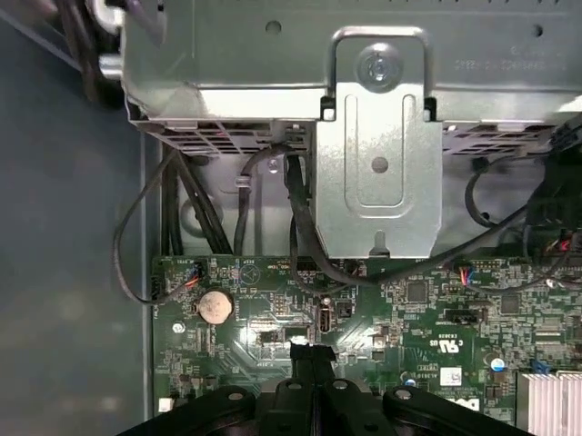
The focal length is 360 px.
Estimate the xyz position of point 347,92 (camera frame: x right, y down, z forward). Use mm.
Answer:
(22, -50, 136)

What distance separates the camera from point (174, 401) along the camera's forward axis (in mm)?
216

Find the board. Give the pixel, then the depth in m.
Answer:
[399,313], 0.223 m

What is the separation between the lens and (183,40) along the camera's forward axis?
132mm

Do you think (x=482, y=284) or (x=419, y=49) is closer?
(x=419, y=49)

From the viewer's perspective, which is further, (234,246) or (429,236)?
(234,246)

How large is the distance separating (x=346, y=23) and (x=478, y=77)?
5.5 centimetres

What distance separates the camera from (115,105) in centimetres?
15.6

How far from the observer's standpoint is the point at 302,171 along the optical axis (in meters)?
0.159

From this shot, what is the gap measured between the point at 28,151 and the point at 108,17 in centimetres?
7.0

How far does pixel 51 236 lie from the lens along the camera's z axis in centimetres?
13.4

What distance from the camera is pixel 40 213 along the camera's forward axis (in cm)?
12.8

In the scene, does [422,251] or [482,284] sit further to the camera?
[482,284]

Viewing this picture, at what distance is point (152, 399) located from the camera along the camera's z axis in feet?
0.729

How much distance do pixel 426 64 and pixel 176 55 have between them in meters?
0.094

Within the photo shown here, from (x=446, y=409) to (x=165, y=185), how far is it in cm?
19.9

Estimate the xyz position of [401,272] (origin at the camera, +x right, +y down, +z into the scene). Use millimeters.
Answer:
(67, 30, 214)

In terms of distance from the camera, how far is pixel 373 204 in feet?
0.452
